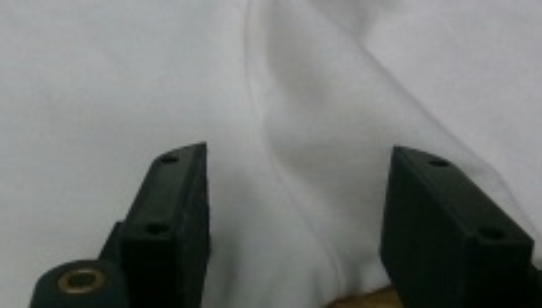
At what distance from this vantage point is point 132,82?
0.13 meters

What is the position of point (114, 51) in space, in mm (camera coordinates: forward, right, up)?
(135, -39, 25)

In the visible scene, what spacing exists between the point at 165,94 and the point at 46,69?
2.9cm

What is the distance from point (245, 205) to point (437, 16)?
0.09m

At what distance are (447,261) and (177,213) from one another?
1.45 inches

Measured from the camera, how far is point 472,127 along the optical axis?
0.13 meters

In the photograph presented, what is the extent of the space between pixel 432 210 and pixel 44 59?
9.9 centimetres

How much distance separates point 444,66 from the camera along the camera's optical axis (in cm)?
14.3

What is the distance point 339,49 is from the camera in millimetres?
115

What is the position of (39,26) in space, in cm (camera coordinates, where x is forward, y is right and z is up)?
(13.8, -5.9, 3.2)

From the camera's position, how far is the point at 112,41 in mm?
137

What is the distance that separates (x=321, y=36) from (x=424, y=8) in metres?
0.05

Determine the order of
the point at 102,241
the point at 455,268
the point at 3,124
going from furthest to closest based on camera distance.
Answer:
1. the point at 3,124
2. the point at 102,241
3. the point at 455,268

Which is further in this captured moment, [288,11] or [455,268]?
[288,11]

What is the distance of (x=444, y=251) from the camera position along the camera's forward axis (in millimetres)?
75

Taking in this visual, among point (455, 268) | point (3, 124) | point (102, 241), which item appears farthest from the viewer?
point (3, 124)

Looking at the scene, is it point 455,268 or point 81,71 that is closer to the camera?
point 455,268

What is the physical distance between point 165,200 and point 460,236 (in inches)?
1.58

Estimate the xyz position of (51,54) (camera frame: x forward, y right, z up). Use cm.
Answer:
(13.3, -5.4, 2.4)

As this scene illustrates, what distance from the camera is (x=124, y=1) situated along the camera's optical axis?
0.473 feet

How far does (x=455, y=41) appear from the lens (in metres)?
0.15

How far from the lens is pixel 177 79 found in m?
0.13

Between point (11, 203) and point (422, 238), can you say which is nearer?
point (422, 238)
